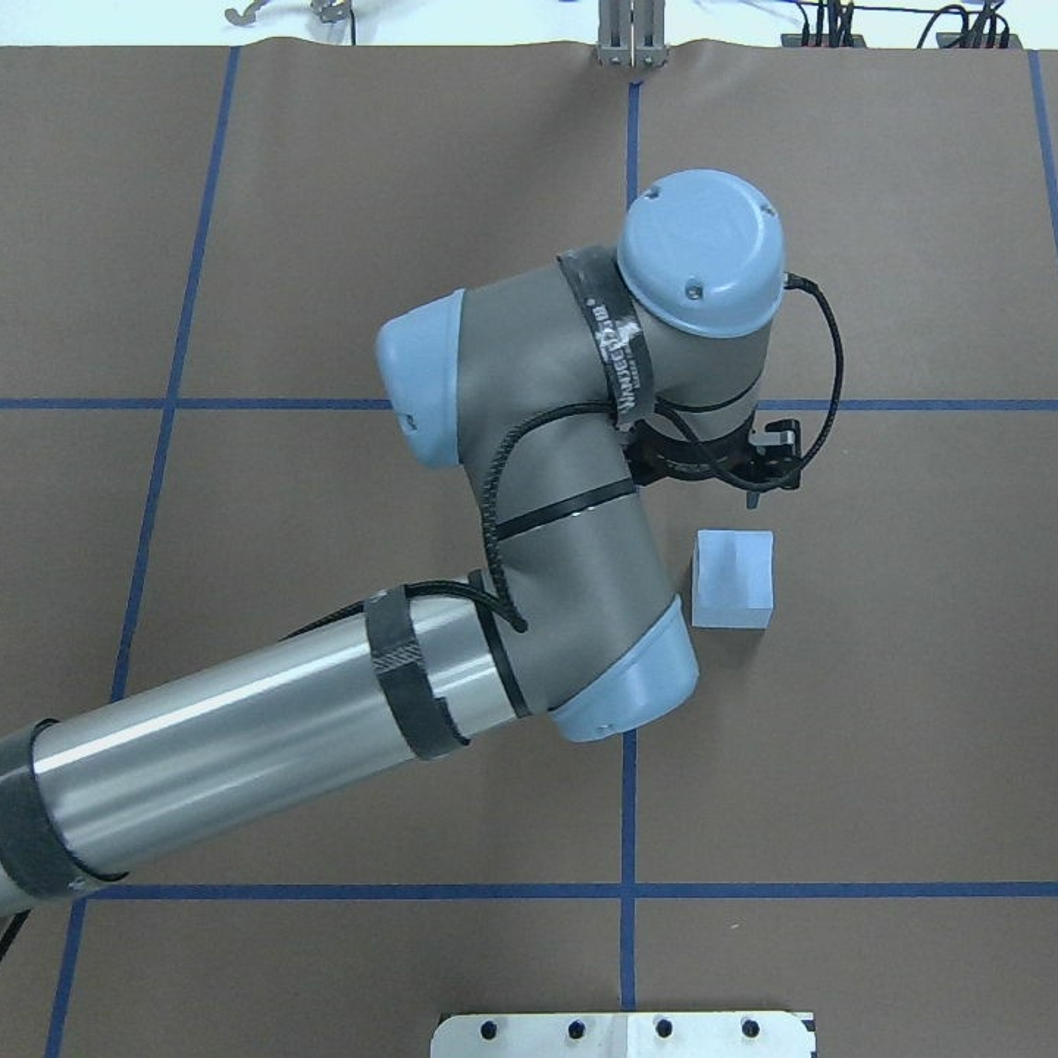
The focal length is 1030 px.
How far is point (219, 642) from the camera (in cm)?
82.0
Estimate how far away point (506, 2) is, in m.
1.20
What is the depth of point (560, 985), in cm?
73.6
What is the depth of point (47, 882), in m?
0.44
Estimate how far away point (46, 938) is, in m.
0.74
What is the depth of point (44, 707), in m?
0.80
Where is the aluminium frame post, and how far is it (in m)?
(631, 34), 0.990 m
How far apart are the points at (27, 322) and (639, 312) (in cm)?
72.9
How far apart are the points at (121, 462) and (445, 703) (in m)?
0.56
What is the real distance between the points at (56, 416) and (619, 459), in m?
0.65
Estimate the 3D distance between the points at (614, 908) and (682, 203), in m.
0.52
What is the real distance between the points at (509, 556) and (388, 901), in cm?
40.1
